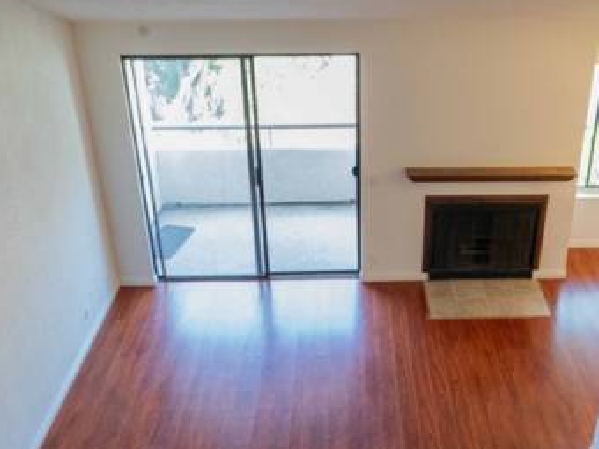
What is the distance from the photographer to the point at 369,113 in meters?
4.70

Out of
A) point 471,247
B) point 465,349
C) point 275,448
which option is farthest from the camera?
point 471,247

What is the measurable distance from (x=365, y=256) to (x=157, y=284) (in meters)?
1.96

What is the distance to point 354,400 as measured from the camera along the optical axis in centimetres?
401

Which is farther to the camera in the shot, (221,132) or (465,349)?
(221,132)

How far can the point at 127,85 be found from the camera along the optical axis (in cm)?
481

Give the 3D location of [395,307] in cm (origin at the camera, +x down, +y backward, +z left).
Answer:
(72, -500, -88)

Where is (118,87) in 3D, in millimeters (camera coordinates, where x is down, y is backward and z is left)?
(-1117, -4771, 1407)

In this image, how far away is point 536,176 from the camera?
15.6 feet

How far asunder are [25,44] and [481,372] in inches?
149

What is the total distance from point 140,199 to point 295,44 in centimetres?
192

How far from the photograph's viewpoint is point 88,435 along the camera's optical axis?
3.94 meters

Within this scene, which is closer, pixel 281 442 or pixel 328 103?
pixel 281 442

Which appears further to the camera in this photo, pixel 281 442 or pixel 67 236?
pixel 67 236

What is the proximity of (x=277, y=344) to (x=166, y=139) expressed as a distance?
2247 millimetres

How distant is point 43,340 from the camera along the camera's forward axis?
3961 mm

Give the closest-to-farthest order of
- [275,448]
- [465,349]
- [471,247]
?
[275,448] → [465,349] → [471,247]

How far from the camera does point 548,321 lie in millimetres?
4632

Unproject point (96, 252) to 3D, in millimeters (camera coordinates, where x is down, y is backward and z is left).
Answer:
(217, -5011, 1633)

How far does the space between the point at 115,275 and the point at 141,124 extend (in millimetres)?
1430

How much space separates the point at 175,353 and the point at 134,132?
1.84m

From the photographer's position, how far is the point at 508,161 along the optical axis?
4.82m

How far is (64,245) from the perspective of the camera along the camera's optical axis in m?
4.34
